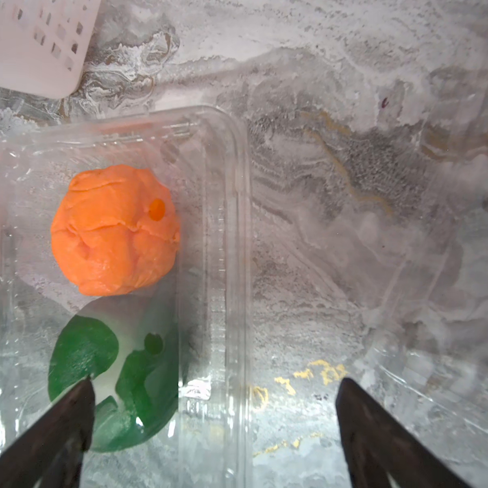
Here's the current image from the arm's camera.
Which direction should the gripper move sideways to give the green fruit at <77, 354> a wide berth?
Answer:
right
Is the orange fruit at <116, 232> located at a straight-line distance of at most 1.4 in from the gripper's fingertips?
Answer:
nope
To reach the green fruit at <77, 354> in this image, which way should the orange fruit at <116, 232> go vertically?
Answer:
down
